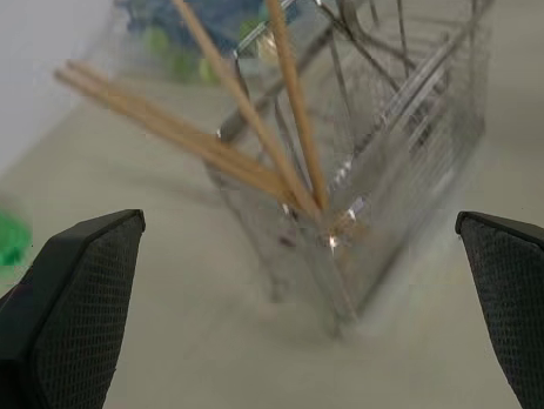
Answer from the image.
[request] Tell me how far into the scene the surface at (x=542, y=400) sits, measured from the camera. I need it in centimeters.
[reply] The camera is 7.6 cm from the surface at (x=542, y=400).
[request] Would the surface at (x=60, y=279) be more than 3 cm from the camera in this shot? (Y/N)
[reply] Y
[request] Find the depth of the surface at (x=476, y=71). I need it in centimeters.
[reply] Roughly 29.7 cm.
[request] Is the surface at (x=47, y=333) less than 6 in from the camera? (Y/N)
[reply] Y
